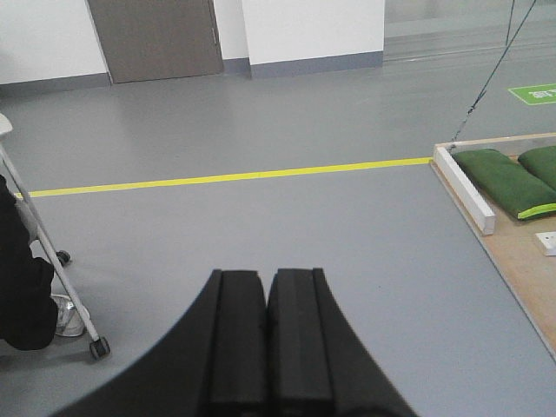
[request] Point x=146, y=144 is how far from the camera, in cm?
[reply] 244.4 centimetres
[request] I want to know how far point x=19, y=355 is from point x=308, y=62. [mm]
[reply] 2556 millimetres
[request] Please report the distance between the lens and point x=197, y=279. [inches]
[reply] 56.8 inches
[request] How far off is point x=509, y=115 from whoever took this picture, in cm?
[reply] 221.7 centimetres
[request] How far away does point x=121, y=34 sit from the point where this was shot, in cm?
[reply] 334.1 centimetres
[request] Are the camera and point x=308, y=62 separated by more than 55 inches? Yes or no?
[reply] Yes
